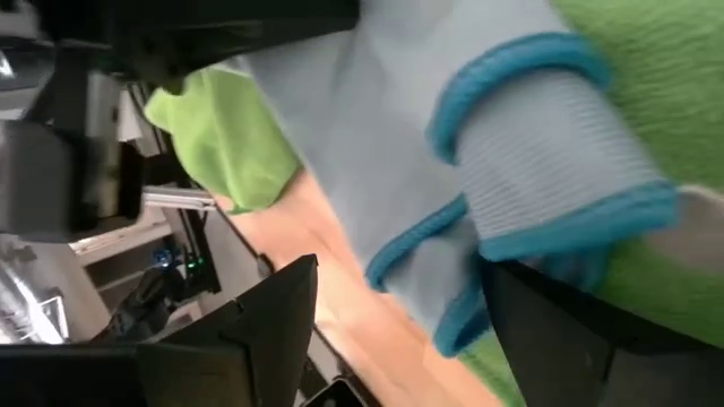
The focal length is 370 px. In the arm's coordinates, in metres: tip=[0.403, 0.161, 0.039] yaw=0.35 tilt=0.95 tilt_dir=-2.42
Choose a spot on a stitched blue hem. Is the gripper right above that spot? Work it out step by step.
Stitched blue hem: pixel (637, 210)
Where the gripper would land: (439, 243)
Offset right in the image ≈ 0.042 m
Offset up in the image ≈ 0.039 m
Image right, in the arm's axes = (cos(yaw), sin(yaw)) = (cos(0.35), sin(0.35)) = (0.939, 0.343)
Image up, in the arm's axes = (-sin(yaw), cos(yaw)) = (-0.343, 0.939)
Move = offset right · image right + offset up · image up = 0.042 · (0.939, 0.343) + 0.039 · (-0.343, 0.939) = (0.026, 0.051) m
New position = tip + move = (0.403, 0.161) + (0.026, 0.051) = (0.429, 0.212) m
Length of the move = √(0.026² + 0.051²) = 0.057 m
Lined up (within 0.02 m)? 0.057 ≥ 0.02, so no
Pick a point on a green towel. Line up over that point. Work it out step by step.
Green towel: pixel (238, 158)
Where the gripper would land: (439, 243)
Offset right in the image ≈ -0.161 m
Offset up in the image ≈ -0.039 m (measured in the arm's xy plane; from this camera angle, the point appears above the landing spot)
Image right, in the arm's axes = (cos(yaw), sin(yaw)) = (cos(0.35), sin(0.35)) = (0.939, 0.343)
Image up, in the arm's axes = (-sin(yaw), cos(yaw)) = (-0.343, 0.939)
Move = offset right · image right + offset up · image up = -0.161 · (0.939, 0.343) + (-0.039) · (-0.343, 0.939) = (-0.138, -0.092) m
New position = tip + move = (0.403, 0.161) + (-0.138, -0.092) = (0.265, 0.069) m
Length of the move = √((-0.138)² + (-0.092)²) = 0.166 m
Lined up before moving (within 0.02 m)? 0.166 ≥ 0.02, so no
